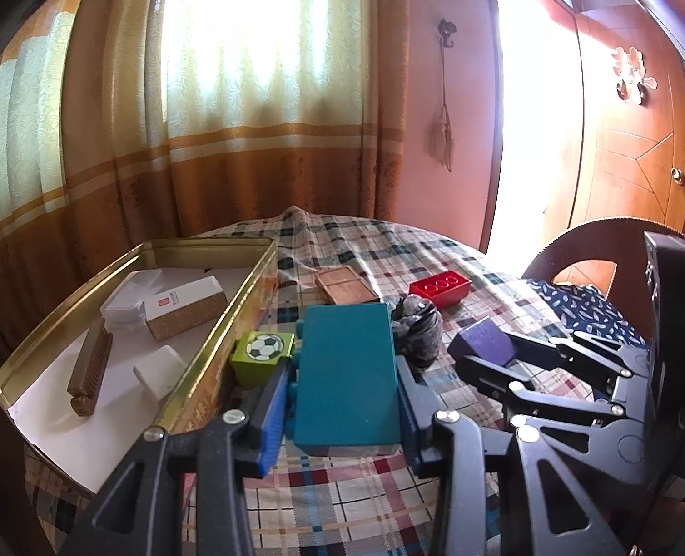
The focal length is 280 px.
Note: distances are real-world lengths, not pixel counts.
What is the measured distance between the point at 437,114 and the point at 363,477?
984mm

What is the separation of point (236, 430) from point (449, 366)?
0.571 ft

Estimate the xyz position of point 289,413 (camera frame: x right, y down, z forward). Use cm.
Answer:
(-2.1, 5.2, 9.7)

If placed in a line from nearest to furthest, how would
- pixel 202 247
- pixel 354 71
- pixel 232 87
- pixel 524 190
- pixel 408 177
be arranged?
1. pixel 202 247
2. pixel 232 87
3. pixel 354 71
4. pixel 408 177
5. pixel 524 190

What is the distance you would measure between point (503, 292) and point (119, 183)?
0.87m

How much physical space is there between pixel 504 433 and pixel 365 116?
72.4 cm

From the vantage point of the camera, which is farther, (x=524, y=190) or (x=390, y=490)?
(x=524, y=190)

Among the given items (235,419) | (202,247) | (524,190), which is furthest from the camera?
(524,190)

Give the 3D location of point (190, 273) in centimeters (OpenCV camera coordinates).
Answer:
(-18.9, -0.8, 31.1)

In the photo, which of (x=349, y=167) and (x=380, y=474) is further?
(x=349, y=167)

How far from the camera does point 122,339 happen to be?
197 mm

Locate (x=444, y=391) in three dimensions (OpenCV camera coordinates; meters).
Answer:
(0.072, 0.080, 0.175)

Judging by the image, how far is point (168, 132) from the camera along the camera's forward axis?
0.52 m

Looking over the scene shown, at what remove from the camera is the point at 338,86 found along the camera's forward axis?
623 mm

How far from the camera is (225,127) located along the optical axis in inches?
22.53

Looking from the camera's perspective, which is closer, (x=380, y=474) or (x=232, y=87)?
(x=380, y=474)

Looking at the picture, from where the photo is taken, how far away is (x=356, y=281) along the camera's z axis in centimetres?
28.2

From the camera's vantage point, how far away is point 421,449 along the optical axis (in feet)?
0.22

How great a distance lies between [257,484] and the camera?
117 millimetres

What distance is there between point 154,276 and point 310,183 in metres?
0.54

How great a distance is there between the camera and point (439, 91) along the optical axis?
2.436 feet

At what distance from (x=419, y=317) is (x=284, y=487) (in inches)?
5.86

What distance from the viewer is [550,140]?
3.814 feet
